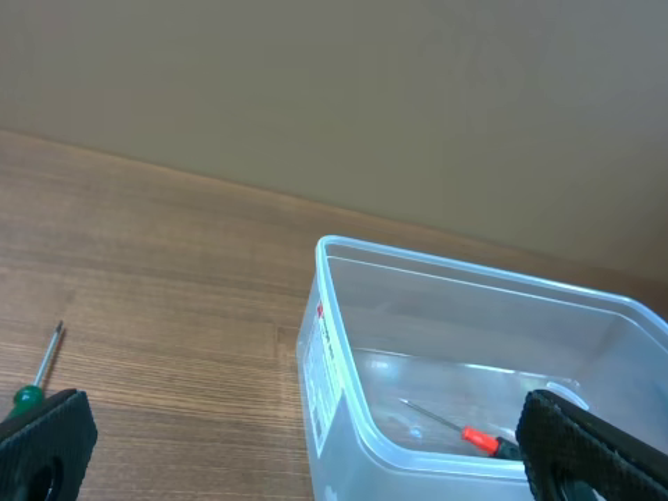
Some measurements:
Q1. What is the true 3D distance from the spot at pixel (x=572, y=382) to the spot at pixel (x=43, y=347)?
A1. 45.7 cm

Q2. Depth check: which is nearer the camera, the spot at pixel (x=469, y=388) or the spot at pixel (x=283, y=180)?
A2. The spot at pixel (x=469, y=388)

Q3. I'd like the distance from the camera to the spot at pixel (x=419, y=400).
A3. 36.1 cm

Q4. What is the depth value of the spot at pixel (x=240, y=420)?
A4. 28.9 cm

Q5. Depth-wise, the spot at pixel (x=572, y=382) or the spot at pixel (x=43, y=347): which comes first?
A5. The spot at pixel (x=43, y=347)

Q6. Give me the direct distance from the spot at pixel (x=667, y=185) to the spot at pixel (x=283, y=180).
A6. 58.7 cm

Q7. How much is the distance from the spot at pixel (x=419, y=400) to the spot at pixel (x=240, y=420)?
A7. 14.7 cm

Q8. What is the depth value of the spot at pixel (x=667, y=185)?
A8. 71.2 cm

